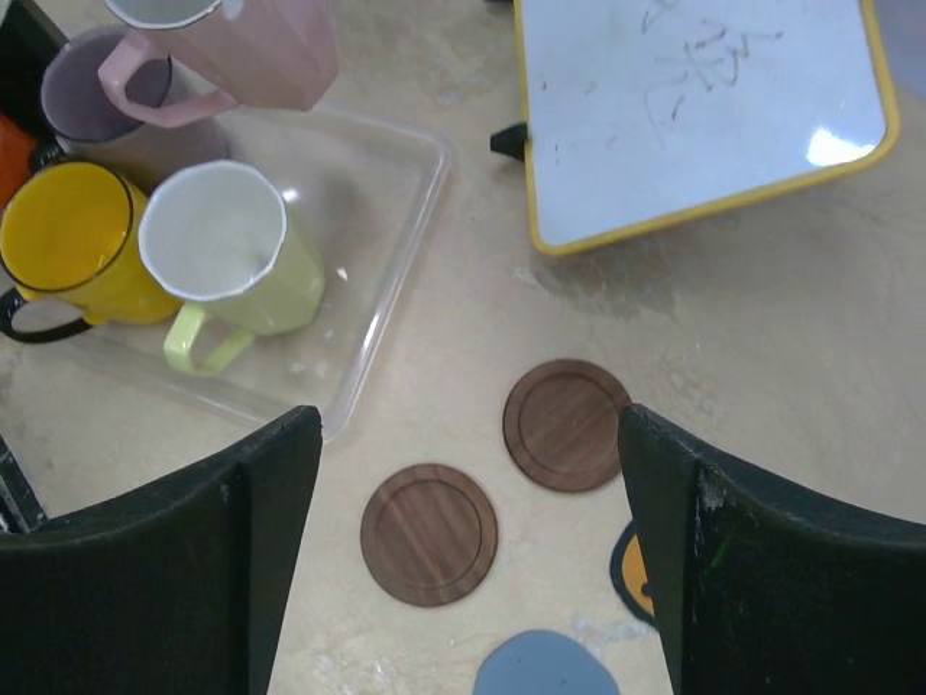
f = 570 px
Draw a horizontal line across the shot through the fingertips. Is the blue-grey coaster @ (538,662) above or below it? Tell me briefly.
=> The blue-grey coaster @ (538,662) appears below the fingertips in the shot.
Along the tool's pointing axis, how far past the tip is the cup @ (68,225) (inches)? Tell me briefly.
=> 8 in in the pointing direction.
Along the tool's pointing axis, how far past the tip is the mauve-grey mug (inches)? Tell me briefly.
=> 11 in in the pointing direction.
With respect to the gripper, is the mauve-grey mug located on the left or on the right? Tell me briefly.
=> left
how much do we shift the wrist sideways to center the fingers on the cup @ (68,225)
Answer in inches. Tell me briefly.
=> Should be 10 in left.
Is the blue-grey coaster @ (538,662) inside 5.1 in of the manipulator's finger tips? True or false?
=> False.
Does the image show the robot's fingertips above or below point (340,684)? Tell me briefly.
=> The robot's fingertips appear above point (340,684) in the image.
